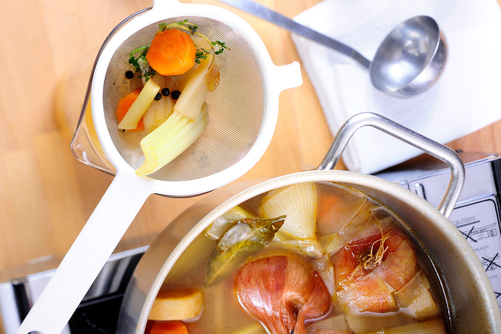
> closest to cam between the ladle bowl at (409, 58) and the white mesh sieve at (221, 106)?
It's the white mesh sieve.
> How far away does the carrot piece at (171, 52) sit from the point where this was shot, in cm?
I'd say 39 centimeters.
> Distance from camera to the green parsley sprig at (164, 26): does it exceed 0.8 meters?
Nope
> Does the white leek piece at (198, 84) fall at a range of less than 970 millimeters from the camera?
Yep
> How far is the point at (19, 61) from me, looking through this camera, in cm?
I'd estimate 49 centimeters.
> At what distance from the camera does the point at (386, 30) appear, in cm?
It's about 56 centimeters away.
